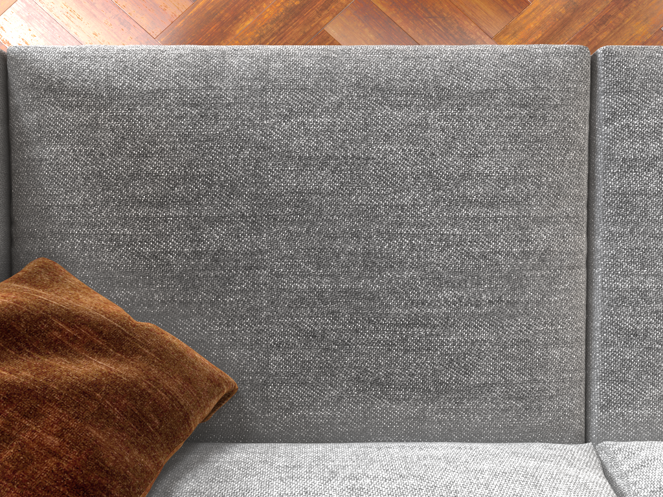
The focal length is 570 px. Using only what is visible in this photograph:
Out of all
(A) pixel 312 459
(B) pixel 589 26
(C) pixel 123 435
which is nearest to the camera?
(C) pixel 123 435

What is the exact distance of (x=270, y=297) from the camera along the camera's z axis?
1165mm

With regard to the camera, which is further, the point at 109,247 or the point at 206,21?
the point at 206,21

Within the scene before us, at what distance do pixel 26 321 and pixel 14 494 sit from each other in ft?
0.92

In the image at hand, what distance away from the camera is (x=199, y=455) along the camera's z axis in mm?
1075

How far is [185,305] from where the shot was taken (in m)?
1.16

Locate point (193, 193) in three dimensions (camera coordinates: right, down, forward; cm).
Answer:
(-28, -14, 115)

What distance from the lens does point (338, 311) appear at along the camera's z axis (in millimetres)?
1168

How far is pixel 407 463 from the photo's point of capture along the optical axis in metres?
1.05

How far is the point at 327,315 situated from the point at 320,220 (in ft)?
0.63

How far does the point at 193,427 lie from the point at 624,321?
87 cm

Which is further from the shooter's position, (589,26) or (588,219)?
(589,26)

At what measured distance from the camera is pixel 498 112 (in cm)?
115

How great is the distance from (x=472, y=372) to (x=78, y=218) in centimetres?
85

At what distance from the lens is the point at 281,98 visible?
1160 millimetres

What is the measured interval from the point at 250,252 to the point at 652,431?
897 mm

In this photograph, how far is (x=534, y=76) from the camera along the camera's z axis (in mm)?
1158

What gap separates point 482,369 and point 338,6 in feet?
3.34

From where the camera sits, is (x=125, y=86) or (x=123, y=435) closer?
(x=123, y=435)

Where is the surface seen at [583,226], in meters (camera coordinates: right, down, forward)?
(0.52, -0.07, 1.18)

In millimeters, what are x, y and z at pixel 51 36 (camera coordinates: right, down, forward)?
(-738, -592, 1513)

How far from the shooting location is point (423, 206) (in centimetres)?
115

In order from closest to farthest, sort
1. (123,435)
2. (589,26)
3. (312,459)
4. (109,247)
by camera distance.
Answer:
(123,435) → (312,459) → (109,247) → (589,26)
